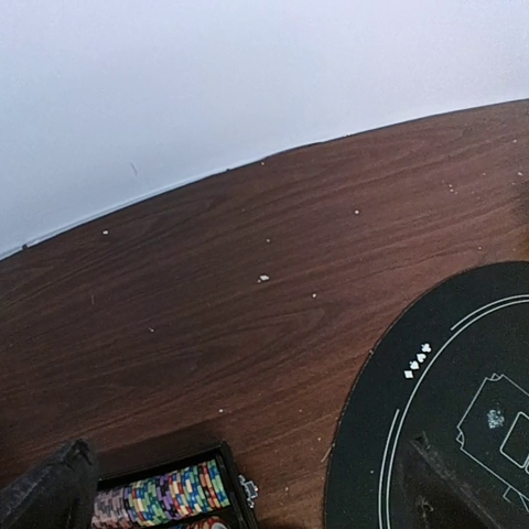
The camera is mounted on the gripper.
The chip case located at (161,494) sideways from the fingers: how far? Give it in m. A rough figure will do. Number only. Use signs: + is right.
-0.06
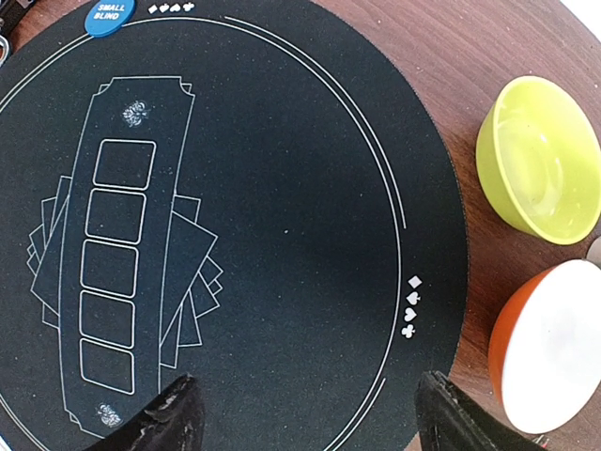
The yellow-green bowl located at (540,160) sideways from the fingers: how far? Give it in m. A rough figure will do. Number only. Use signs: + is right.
0.18
